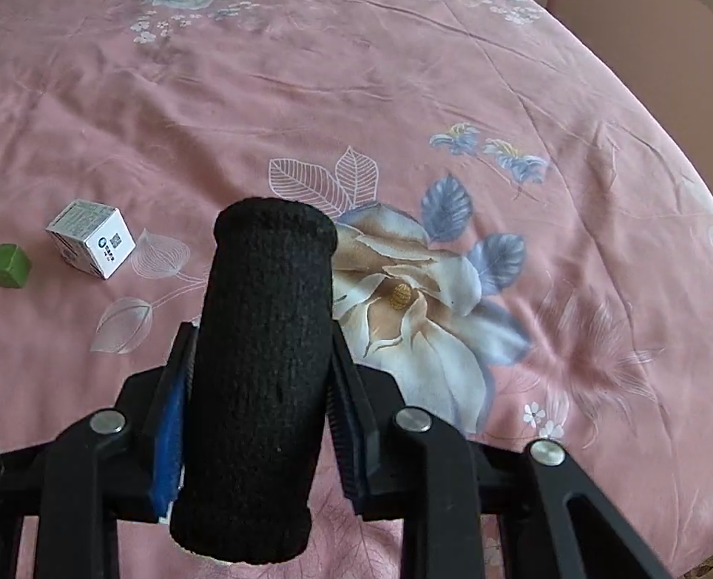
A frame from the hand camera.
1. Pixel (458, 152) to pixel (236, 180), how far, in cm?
roughly 22.3 centimeters
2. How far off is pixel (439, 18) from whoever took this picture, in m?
Pixel (439, 18) sits about 0.627 meters away.
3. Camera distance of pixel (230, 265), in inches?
Around 4.0 inches.
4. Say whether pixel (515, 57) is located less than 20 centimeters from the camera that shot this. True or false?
false
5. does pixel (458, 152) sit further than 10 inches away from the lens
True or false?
true
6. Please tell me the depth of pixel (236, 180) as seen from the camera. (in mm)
Close to 399 millimeters.
